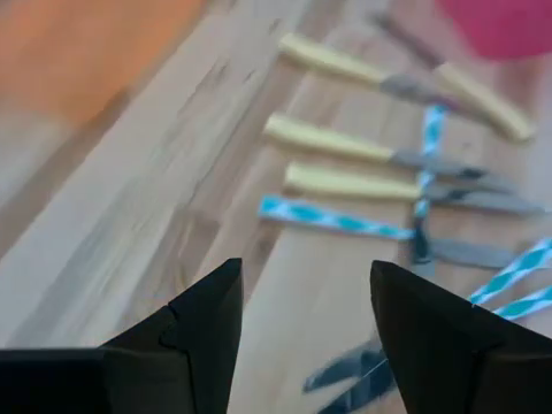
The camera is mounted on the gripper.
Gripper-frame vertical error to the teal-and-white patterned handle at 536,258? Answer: You'd move 3.0 inches down.
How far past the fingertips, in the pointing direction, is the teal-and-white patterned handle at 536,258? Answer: Something like 6.3 inches.
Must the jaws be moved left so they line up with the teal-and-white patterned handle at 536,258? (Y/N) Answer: N.
